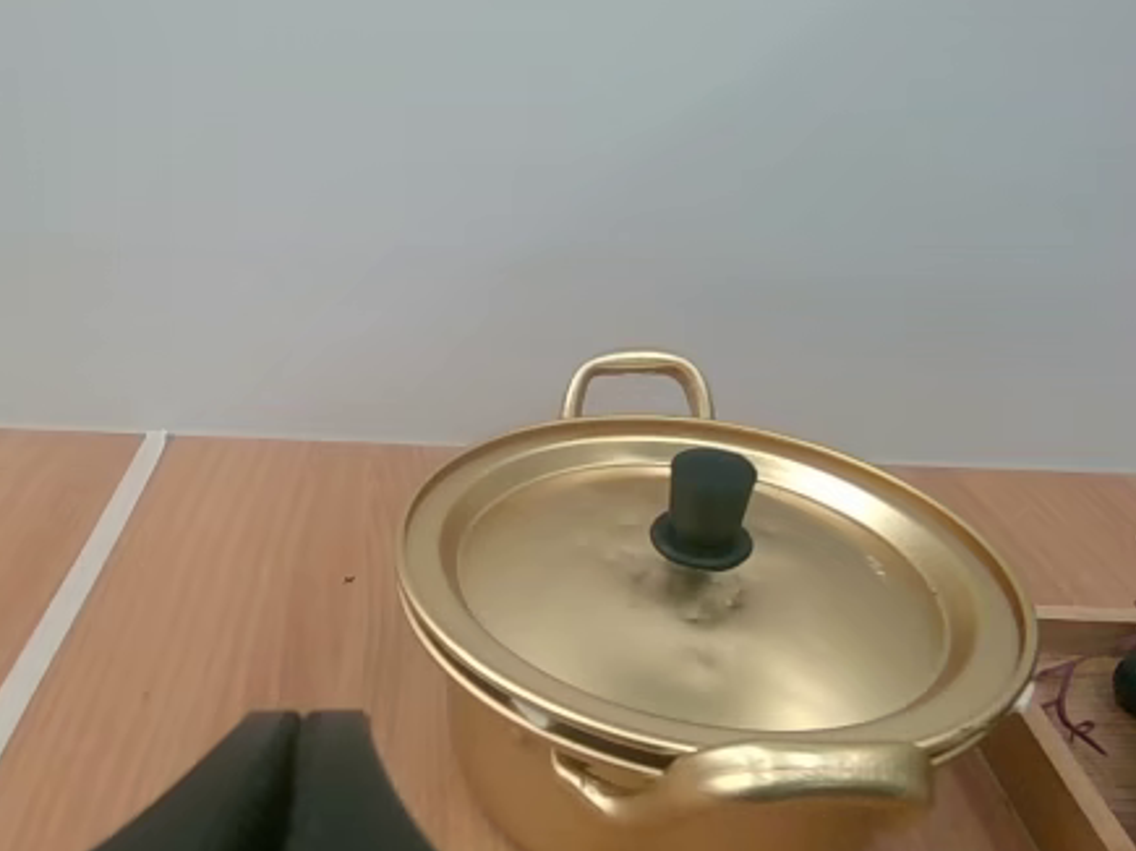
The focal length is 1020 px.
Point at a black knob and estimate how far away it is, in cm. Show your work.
Pixel: (703, 536)
Edge pixels: (699, 567), (707, 450)
Size in the image = √((707 − 699)² + (567 − 450)²) = 117 px
True size ≈ 3.2 cm
Distance from the camera = focal length × true size / size in the image = 1020 × 3.2 / 117 = 27.9 cm
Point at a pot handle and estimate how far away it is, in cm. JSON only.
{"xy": [870, 773], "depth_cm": 19.3}
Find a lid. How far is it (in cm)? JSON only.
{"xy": [680, 583], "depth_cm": 27.1}
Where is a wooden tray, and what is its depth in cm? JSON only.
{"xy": [1098, 818], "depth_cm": 27.1}
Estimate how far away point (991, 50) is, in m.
0.399
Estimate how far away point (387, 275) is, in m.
0.460
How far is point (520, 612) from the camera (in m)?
0.268
